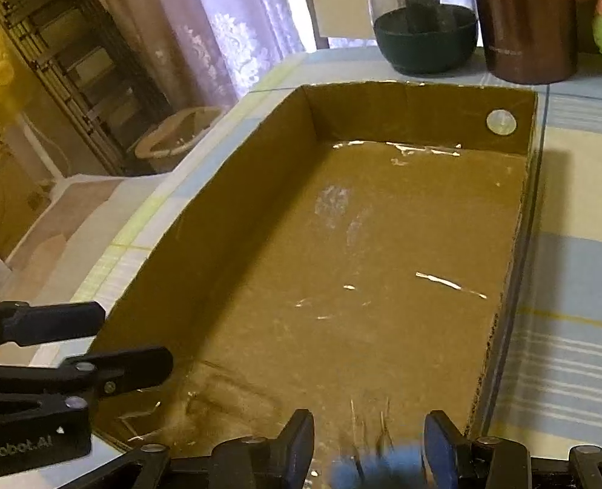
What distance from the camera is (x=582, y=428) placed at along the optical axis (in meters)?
0.180

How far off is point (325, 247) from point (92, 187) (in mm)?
1164

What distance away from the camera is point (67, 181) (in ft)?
4.687

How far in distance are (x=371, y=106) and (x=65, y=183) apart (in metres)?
1.364

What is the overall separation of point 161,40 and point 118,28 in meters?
0.291

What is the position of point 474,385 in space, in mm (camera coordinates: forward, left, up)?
(219, -92, -74)

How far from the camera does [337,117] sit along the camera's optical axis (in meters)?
0.411

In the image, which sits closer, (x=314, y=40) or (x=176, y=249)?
(x=176, y=249)

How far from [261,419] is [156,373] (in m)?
0.092

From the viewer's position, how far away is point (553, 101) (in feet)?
1.289

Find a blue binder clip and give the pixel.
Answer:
(378, 478)

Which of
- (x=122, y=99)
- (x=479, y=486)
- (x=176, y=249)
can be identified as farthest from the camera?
(x=122, y=99)

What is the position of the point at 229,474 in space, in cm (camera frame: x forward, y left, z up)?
(7.8, 1.5, -4.3)

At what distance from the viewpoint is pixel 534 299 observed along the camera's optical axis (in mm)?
245

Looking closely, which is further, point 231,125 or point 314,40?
point 314,40

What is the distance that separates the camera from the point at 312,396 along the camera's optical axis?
0.248 meters

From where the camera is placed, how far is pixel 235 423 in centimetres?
25.1

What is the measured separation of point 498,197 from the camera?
0.314 m
